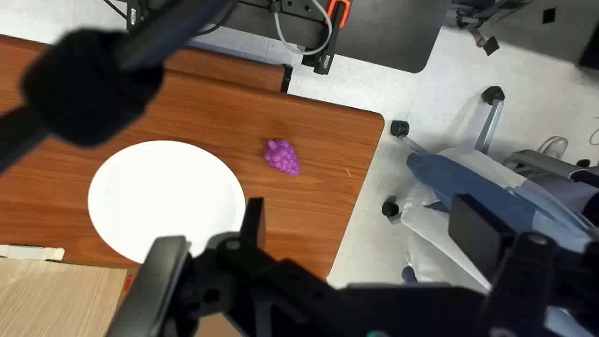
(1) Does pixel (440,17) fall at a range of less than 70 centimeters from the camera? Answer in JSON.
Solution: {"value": true}
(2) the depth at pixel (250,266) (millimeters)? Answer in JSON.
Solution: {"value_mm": 101}
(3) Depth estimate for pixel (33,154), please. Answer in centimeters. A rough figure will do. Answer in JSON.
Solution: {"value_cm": 49}
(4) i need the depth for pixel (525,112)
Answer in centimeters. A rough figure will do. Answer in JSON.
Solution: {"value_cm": 141}
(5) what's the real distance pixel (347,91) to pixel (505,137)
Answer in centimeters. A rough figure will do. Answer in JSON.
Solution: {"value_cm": 73}
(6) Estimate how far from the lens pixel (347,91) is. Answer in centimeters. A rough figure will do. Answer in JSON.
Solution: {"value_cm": 128}
